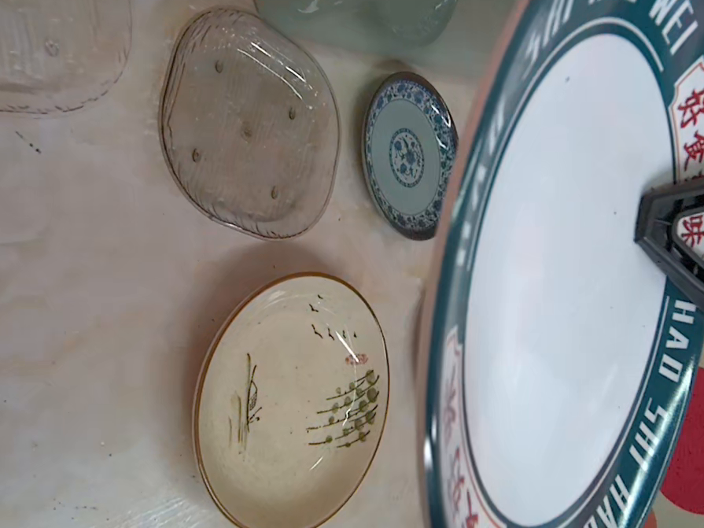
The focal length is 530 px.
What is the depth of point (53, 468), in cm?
29.1
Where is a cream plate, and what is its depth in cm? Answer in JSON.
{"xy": [292, 394], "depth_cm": 40.9}
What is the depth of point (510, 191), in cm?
12.6
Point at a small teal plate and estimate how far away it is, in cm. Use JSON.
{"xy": [407, 128], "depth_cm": 52.6}
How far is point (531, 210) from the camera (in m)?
0.135
